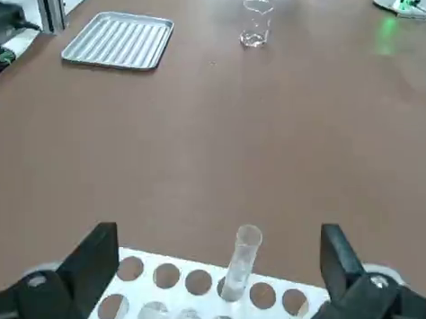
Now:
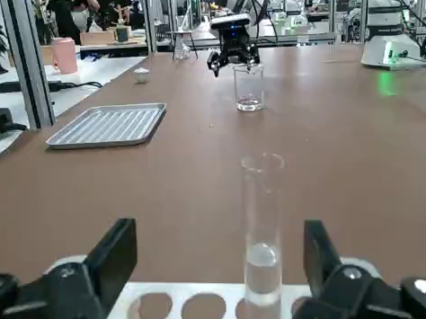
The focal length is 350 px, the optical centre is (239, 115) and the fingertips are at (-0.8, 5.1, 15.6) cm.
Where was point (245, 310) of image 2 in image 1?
[223, 287]
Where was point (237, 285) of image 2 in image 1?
[221, 268]
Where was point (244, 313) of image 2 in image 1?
[222, 288]
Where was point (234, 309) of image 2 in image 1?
[216, 285]
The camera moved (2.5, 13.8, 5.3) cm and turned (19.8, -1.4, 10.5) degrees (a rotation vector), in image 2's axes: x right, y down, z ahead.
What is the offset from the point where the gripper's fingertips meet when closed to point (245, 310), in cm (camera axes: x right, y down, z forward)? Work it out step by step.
Same point in image 1: (223, 287)
Lens distortion: small
Without the rotation = (223, 287) rotated by (-19.8, 1.4, -10.5) degrees = (282, 476)
Disparity in y = 476 - 310 = 166 px
Pixels from centre = 476 - 115 = 361 px
Depth = (focal length * move down - pixels from centre * move ahead) / disparity = (350 * 13.8 - 361 * 5.3) / 166 = (4830 - 1913.3) / 166 = 2916.7 / 166 = 17.6 cm
Right of the camera = (x - centre x) * depth / focal length = (245 - 239) * 17.6 / 350 = 0.3 cm
Down from the camera = (y - centre y) * depth / focal length = (310 - 115) * 17.6 / 350 = 9.8 cm
Offset = (right, down, depth) - fingertips = (0.3, 9.8, 17.6) - (-0.8, 5.1, 15.6) = (1.1, 4.7, 2.0) cm
Between the fingers? no
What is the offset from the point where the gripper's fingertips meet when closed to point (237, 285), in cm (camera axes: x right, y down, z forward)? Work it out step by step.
Same point in image 1: (221, 268)
Lens distortion: small
Without the rotation = (221, 268) rotated by (-19.8, 1.4, -10.5) degrees = (275, 446)
Disparity in y = 446 - 285 = 161 px
Pixels from centre = 446 - 115 = 331 px
Depth = (focal length * move down - pixels from centre * move ahead) / disparity = (350 * 13.8 - 331 * 5.3) / 161 = (4830 - 1754.3) / 161 = 3075.7 / 161 = 19.1 cm
Right of the camera = (x - centre x) * depth / focal length = (237 - 239) * 19.1 / 350 = -0.1 cm
Down from the camera = (y - centre y) * depth / focal length = (285 - 115) * 19.1 / 350 = 9.3 cm
Offset = (right, down, depth) - fingertips = (-0.1, 9.3, 19.1) - (-0.8, 5.1, 15.6) = (0.7, 4.2, 3.5) cm
Between the fingers? no
